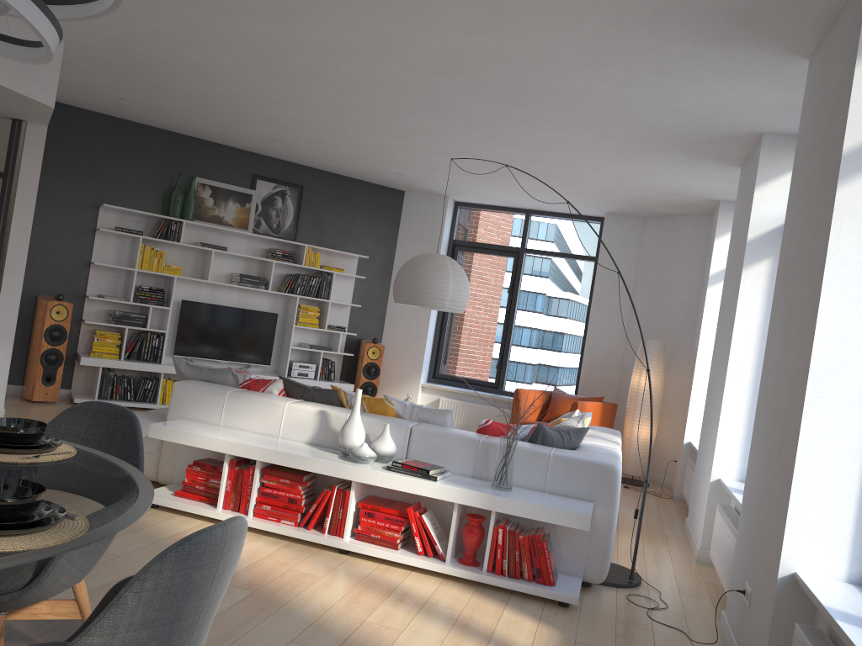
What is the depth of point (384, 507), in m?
4.259
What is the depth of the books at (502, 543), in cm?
404.0
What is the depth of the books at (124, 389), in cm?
782.0
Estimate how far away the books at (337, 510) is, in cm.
429.0
